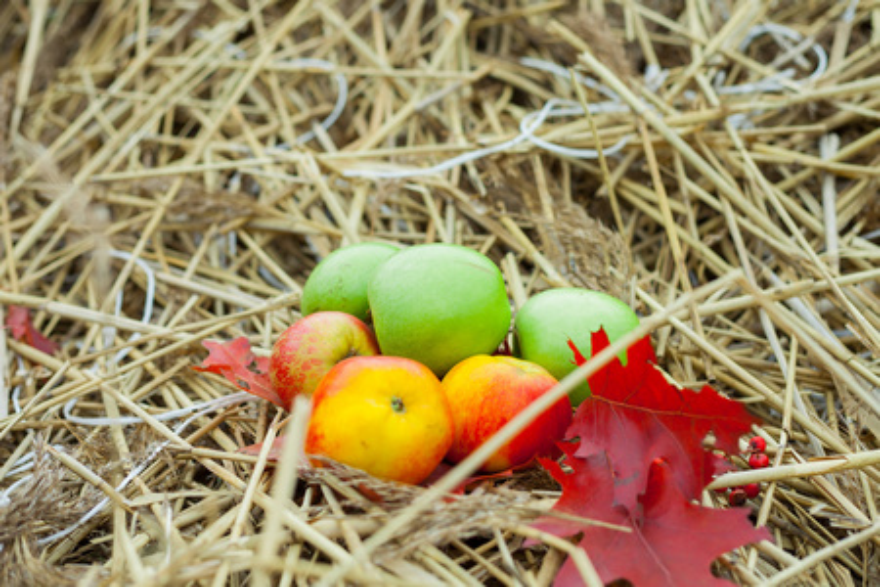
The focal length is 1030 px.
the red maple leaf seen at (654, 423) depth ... 512 mm
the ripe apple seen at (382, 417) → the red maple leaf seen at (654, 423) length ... 136 mm
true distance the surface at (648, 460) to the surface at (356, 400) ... 145 mm
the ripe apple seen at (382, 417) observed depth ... 493 mm
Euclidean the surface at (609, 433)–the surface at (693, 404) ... 46 mm
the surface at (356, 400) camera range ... 495 mm
